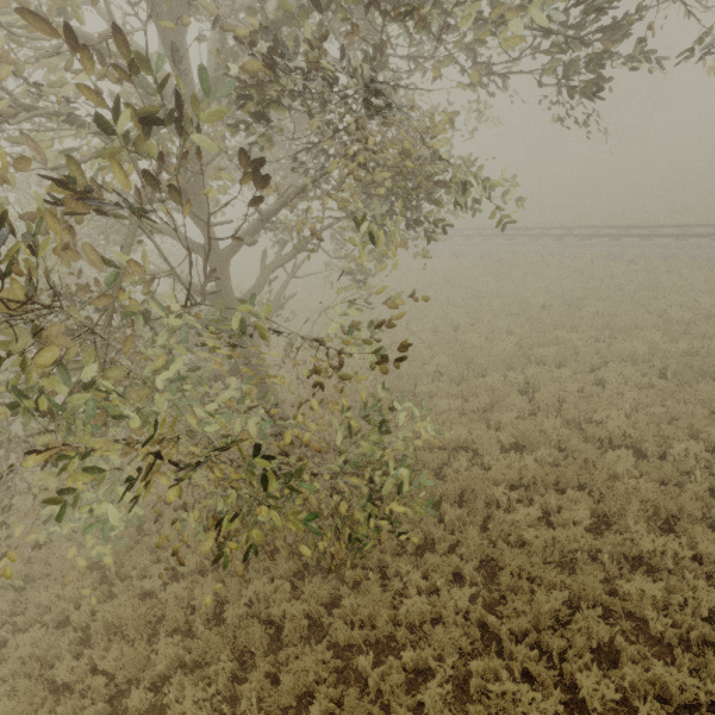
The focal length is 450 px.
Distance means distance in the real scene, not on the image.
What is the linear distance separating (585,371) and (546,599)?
7885 millimetres

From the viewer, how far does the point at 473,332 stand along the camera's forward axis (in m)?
15.9

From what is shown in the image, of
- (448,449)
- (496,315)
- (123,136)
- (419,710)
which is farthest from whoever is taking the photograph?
(496,315)

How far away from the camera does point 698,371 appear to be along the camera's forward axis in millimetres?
11863

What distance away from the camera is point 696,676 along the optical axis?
5.85m

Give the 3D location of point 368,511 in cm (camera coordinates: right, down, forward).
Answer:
(14, 205, 585)

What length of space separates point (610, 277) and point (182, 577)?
1844 centimetres

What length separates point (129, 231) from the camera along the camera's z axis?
5173 millimetres

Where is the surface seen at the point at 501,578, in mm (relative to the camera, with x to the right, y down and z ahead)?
(2373, 3681, 7368)

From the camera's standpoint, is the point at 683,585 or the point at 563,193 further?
the point at 563,193

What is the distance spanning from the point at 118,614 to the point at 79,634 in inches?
35.7

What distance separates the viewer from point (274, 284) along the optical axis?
81.0 feet

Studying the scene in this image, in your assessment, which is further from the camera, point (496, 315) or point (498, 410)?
point (496, 315)

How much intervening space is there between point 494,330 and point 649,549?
9409 millimetres

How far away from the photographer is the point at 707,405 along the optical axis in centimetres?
1068

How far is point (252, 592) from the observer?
296 inches

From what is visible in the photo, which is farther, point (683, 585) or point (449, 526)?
point (449, 526)

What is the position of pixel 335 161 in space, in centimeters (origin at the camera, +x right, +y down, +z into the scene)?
(-22, -183, 429)

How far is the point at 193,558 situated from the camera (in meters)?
8.41

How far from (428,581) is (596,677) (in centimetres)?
258

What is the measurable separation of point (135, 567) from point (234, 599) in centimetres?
290

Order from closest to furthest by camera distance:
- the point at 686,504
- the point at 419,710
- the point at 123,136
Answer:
the point at 123,136 → the point at 419,710 → the point at 686,504

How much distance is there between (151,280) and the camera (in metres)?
4.16
